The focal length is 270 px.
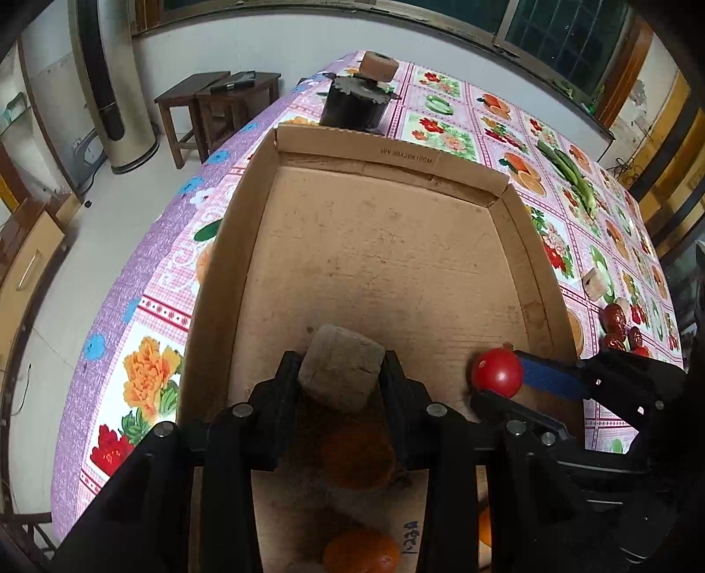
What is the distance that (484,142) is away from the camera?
299 mm

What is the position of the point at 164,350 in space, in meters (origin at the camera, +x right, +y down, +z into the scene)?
(-0.094, 0.033, 0.122)

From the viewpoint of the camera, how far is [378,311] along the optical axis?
0.490 feet

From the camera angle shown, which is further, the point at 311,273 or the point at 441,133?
the point at 441,133

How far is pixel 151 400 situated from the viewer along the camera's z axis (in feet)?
0.354

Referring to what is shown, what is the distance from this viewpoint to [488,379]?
0.118m

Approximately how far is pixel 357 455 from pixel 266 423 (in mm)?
40

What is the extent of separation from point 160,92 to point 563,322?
2.091 meters

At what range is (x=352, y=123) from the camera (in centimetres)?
21.4

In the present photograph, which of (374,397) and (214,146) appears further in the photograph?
(214,146)

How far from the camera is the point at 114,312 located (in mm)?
126

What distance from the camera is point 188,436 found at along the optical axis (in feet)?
0.223

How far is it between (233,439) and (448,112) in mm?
458

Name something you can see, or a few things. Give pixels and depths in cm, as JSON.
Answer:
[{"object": "rough chunk", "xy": [340, 373], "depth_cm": 9.9}]

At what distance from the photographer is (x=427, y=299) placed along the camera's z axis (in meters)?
0.159

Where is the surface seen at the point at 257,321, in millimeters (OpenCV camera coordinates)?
(-42, 17, 137)

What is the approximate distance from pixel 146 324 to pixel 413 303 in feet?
0.516

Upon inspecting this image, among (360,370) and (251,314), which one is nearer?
(360,370)
